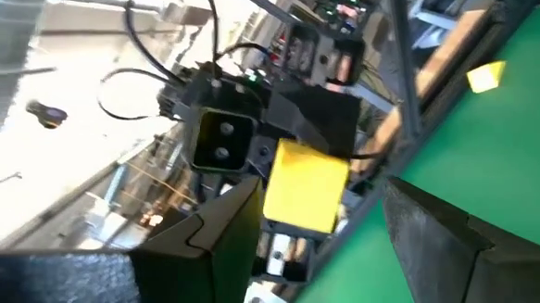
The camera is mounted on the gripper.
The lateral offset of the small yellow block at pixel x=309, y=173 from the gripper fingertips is 0.005 metres left.
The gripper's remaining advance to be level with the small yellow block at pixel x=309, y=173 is 0.025 metres.
